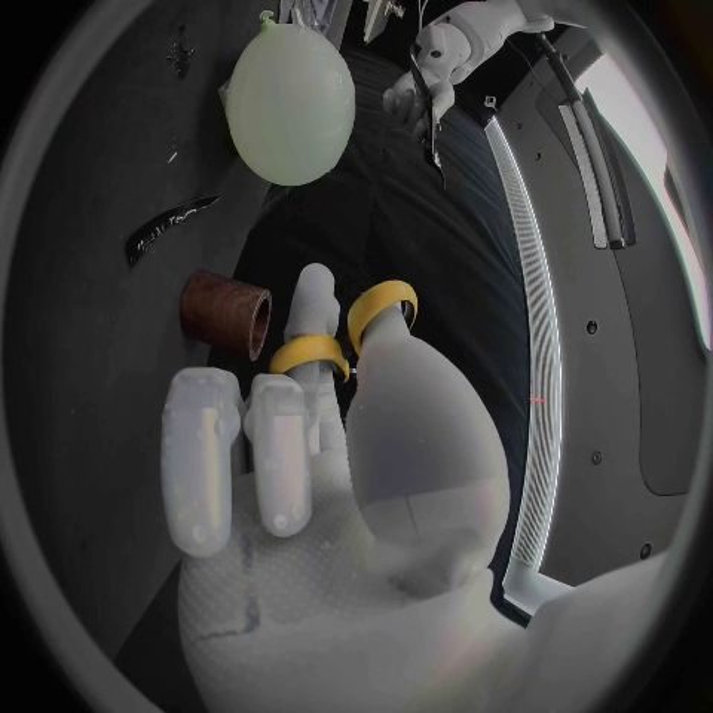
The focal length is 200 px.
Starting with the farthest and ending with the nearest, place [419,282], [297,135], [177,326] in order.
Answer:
[419,282] > [177,326] > [297,135]

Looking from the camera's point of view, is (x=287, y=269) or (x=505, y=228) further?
(x=505, y=228)

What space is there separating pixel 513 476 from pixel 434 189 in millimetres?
1531

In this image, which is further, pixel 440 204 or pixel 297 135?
pixel 440 204

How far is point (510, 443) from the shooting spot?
37.18 inches

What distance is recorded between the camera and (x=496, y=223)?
4.036 ft

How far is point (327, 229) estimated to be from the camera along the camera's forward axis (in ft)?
2.463

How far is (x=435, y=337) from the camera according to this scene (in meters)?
0.853

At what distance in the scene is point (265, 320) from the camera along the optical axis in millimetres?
281

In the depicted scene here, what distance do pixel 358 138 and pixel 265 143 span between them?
113.9 centimetres

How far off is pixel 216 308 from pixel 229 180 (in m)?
0.169

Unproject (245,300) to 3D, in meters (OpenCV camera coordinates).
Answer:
(-0.126, -0.053, 0.219)

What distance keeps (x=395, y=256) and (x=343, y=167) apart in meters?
0.464

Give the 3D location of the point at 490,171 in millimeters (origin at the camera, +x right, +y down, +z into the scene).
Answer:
(1439, -1511, 1409)

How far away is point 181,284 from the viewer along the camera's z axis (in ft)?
0.639

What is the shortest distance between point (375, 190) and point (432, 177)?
52.8 centimetres

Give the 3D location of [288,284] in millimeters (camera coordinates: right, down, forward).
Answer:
(-216, -200, 666)

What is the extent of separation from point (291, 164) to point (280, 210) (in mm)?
646

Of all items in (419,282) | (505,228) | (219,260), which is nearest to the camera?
(219,260)

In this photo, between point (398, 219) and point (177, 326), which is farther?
point (398, 219)

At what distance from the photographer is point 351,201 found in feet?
2.666

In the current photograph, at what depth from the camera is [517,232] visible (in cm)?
128.9

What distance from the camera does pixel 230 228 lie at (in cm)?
27.8
